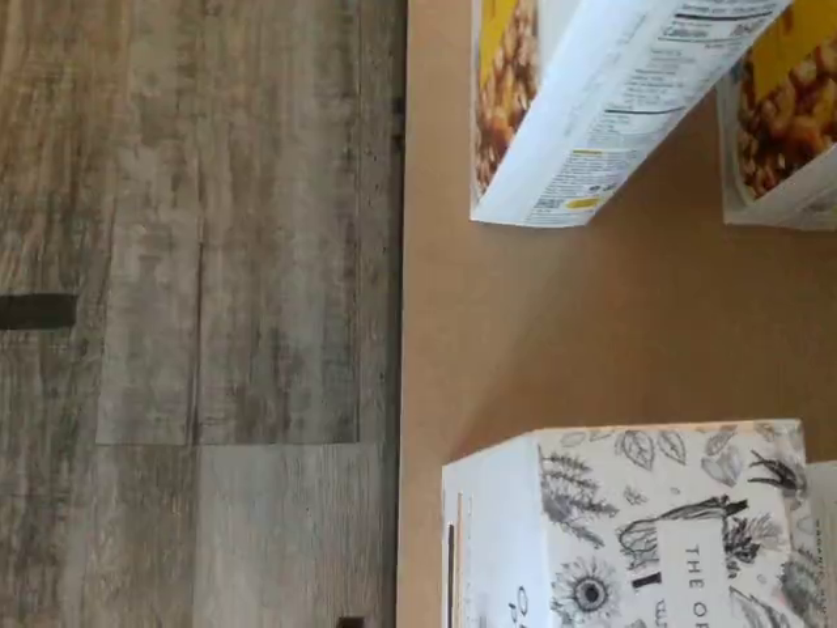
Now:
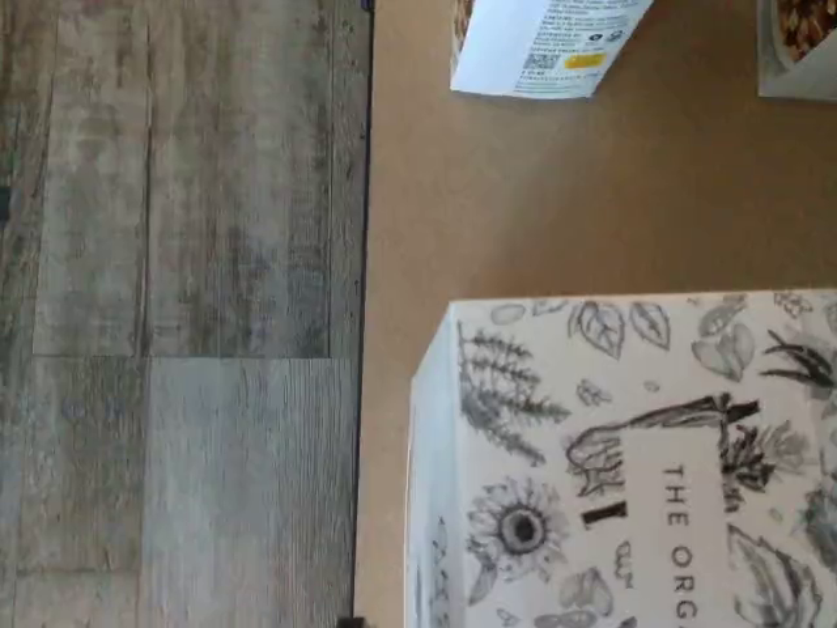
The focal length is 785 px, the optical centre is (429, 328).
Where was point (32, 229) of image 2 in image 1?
[96, 332]
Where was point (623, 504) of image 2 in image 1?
[658, 574]
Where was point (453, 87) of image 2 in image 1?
[472, 217]
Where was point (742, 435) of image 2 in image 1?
[736, 524]
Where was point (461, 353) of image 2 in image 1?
[541, 468]
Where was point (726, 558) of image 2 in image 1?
[729, 609]
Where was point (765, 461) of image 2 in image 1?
[753, 542]
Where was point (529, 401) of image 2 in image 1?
[591, 502]
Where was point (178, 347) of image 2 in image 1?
[225, 435]
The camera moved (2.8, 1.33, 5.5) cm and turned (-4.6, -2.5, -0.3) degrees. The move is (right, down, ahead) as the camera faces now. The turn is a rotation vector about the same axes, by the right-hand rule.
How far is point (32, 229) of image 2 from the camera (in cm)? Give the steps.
Same point in image 1: (96, 332)
Lens distortion: small
With the camera's turn undone = (96, 332) rotated by (4.6, 2.5, 0.3) degrees = (135, 268)
Shift in x = 135 - 32 = 103 px
Pixels from centre = 135 - 429 = -294 px
Depth = (focal length * move right - pixels from centre * move ahead) / shift = (785 * 2.8 - (-294) * 5.5) / 103 = (2198 - (-1617)) / 103 = 3815 / 103 = 37.0 cm
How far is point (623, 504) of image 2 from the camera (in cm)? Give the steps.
Same point in image 1: (658, 574)
Lens distortion: small
With the camera's turn undone = (658, 574) rotated by (4.6, 2.5, 0.3) degrees = (689, 510)
Shift in x = 689 - 623 = 66 px
Pixels from centre = 689 - 429 = 260 px
Depth = (focal length * move right - pixels from centre * move ahead) / shift = (785 * 2.8 - 260 * 5.5) / 66 = (2198 - 1430) / 66 = 768 / 66 = 11.6 cm
